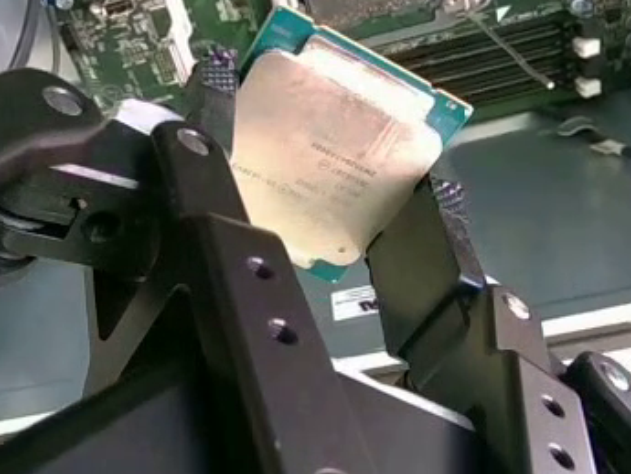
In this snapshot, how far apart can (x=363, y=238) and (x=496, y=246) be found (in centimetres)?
14.8

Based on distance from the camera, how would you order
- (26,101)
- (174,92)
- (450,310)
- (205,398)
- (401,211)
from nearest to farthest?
(205,398) < (26,101) < (450,310) < (401,211) < (174,92)

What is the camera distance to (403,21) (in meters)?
0.330

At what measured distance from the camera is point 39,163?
0.092 metres

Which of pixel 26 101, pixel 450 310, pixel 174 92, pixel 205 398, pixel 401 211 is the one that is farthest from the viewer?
pixel 174 92

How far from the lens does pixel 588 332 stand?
9.57 inches

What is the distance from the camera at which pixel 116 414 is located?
6.7cm

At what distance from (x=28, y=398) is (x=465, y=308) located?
204mm

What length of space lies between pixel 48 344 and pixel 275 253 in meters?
0.244

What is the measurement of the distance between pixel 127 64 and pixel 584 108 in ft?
0.718

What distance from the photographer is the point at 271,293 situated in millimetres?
83

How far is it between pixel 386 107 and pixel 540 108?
0.788 ft

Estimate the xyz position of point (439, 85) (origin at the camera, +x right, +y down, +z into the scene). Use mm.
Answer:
(59, -72, 348)

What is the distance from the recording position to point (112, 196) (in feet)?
0.327

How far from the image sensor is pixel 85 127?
0.098 meters

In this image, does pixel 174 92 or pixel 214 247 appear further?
pixel 174 92

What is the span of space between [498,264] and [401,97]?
0.156m

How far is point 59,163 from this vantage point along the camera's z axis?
0.095m

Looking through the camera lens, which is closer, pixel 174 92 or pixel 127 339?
pixel 127 339

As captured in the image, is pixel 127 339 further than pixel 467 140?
No

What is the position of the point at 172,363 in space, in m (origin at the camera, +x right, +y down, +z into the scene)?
(-0.015, 0.013, 0.077)

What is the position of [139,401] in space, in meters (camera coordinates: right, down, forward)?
(-0.017, 0.016, 0.070)

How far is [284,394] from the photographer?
0.231 feet
